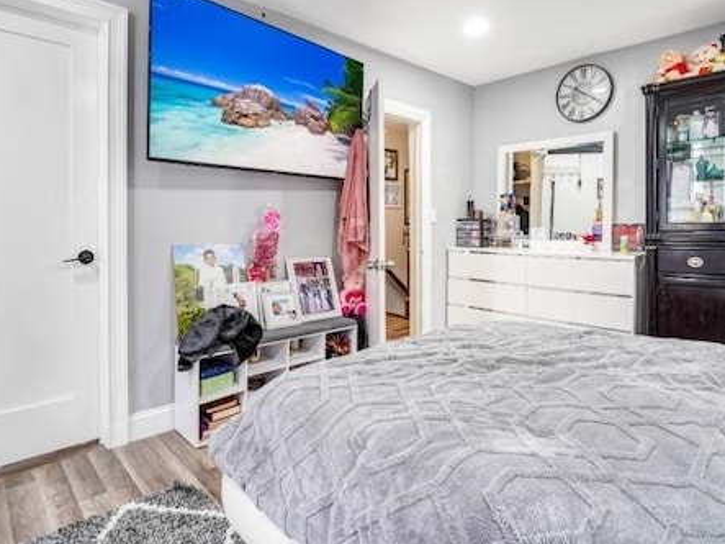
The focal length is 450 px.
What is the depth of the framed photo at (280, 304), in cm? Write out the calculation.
Edge pixels: (274, 281), (283, 326)
True span ≈ 28.3 cm
Apparent span = sqrt((283 - 274)^2 + (326 - 281)^2) = 46 px
Depth = focal length * true span / apparent span = 450 * 28.3 / 46 = 276.8 cm
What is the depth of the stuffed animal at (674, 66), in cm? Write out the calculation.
Edge pixels: (657, 68), (689, 68)
True span ≈ 20.3 cm
Apparent span = 689 - 657 = 32 px
Depth = focal length * true span / apparent span = 450 * 20.3 / 32 = 285.5 cm
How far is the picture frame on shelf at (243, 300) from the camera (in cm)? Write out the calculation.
Edge pixels: (226, 284), (263, 325)
True span ≈ 32.4 cm
Apparent span = sqrt((263 - 226)^2 + (325 - 284)^2) = 55 px
Depth = focal length * true span / apparent span = 450 * 32.4 / 55 = 265.1 cm
